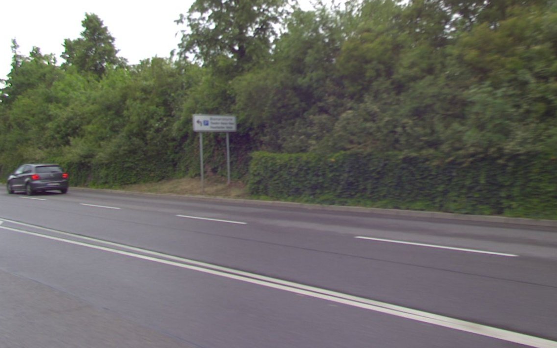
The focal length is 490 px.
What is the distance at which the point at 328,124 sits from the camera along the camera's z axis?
1590 centimetres

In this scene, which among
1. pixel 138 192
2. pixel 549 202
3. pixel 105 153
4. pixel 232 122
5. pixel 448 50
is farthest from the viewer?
pixel 105 153

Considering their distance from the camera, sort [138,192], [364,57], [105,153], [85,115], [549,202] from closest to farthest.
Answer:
1. [549,202]
2. [364,57]
3. [138,192]
4. [105,153]
5. [85,115]

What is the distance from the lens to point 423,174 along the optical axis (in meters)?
12.3

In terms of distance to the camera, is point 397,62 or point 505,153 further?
point 397,62

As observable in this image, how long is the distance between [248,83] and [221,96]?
4.12 meters

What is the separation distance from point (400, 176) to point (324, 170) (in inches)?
105

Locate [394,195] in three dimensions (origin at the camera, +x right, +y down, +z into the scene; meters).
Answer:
(3.07, 0.56, 12.82)

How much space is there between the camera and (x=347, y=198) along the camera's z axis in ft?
45.3

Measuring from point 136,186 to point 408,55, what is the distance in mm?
14540

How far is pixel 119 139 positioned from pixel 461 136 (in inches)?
718

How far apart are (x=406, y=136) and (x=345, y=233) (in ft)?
15.4

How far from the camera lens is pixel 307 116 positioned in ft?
56.4

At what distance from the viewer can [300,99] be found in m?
19.2

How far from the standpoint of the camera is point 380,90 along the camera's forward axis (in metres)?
14.1

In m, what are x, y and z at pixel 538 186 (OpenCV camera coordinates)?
(5.63, 0.27, 10.29)

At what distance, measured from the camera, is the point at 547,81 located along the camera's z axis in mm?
12052

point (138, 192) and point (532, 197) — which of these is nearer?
point (532, 197)

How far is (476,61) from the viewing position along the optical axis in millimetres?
12688

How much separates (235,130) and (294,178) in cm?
514

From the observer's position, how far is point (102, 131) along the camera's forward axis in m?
25.2

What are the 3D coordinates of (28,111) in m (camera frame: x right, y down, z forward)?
(-17.39, -4.29, 34.71)

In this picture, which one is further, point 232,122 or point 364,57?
point 232,122
